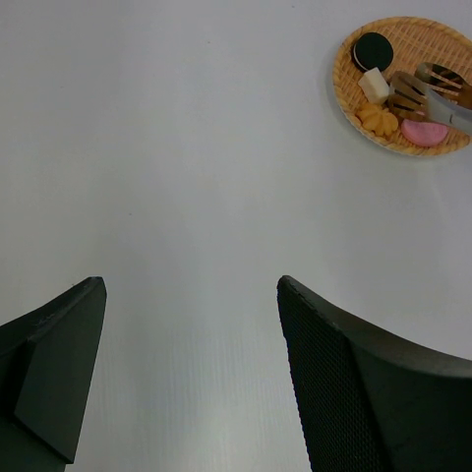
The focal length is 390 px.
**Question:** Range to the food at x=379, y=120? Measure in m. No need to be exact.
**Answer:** I'd say 0.40 m.

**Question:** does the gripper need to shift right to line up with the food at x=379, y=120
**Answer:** Yes.

